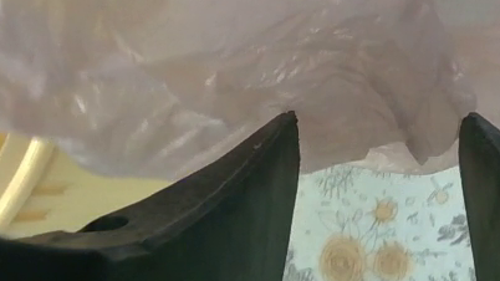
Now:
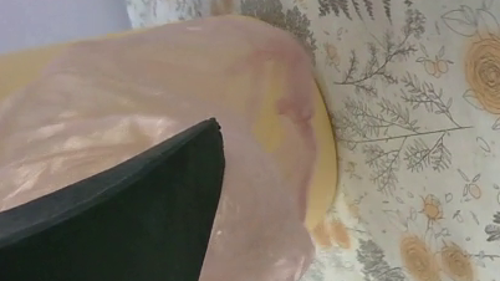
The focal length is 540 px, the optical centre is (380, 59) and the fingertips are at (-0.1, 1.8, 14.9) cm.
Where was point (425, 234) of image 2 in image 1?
[365, 235]
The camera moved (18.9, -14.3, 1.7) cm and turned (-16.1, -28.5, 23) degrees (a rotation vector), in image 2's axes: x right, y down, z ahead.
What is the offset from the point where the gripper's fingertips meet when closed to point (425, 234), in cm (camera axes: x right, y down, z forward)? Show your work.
Match in image 1: (365, 235)
Lens distortion: small
Without the rotation = (365, 235) rotated by (16.1, 28.5, -23) degrees = (691, 25)
Disparity in x = 691 − 425 = 266 px
Pixels from centre = 691 − 380 = 311 px
Depth = (focal length × move right − pixels from centre × move ahead) / disparity = (540 × 18.9 − 311 × 1.7) / 266 = (10206 − 528.7) / 266 = 9677.3 / 266 = 36.4 cm
Right of the camera = (x − centre x) × depth / focal length = (425 − 380) × 36.4 / 540 = 3.0 cm
Down from the camera = (y − centre y) × depth / focal length = (234 − 59) × 36.4 / 540 = 11.8 cm
From the fingertips = (right, down, depth) − fingertips = (3.0, 11.8, 36.4) − (-0.1, 1.8, 14.9) = (3.1, 10.0, 21.5) cm
Between the fingers? no
